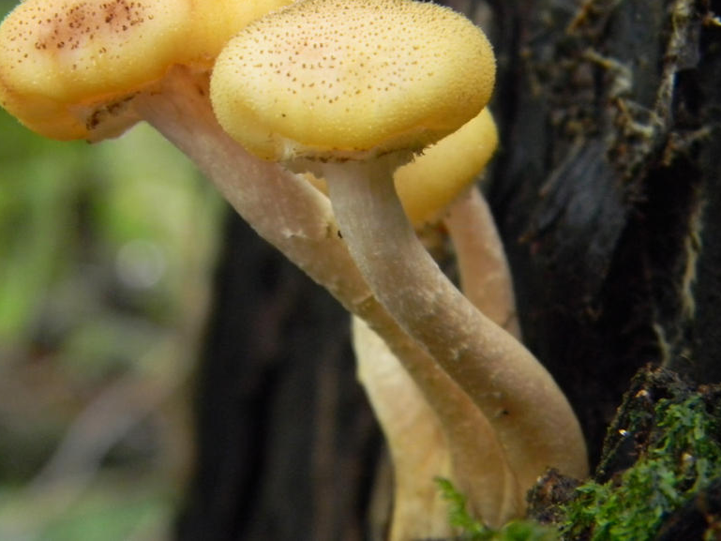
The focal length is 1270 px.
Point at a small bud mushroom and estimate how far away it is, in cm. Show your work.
Pixel: (357, 138)
Opposite edges: (301, 3), (545, 468)
Span in pixels = √((545 - 301)² + (468 - 3)²) = 525 px
True span ≈ 4.9 cm
Depth = focal length × true span / span in pixels = 1270 × 4.9 / 525 = 11.9 cm
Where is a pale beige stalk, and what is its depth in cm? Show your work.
Pixel: (453, 324)
Opposite edges: (326, 164), (577, 476)
Span in pixels = √((577 - 326)² + (476 - 164)²) = 400 px
True span ≈ 4.2 cm
Depth = focal length × true span / span in pixels = 1270 × 4.2 / 400 = 13.3 cm
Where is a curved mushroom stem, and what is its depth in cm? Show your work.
Pixel: (332, 271)
Opposite edges: (167, 80), (519, 511)
Span in pixels = √((519 - 167)² + (511 - 80)²) = 556 px
True span ≈ 6.1 cm
Depth = focal length × true span / span in pixels = 1270 × 6.1 / 556 = 13.9 cm
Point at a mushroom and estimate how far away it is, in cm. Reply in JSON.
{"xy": [162, 83], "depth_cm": 13.5}
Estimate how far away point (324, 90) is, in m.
0.12
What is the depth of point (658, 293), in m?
0.15
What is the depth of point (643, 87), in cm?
16.0
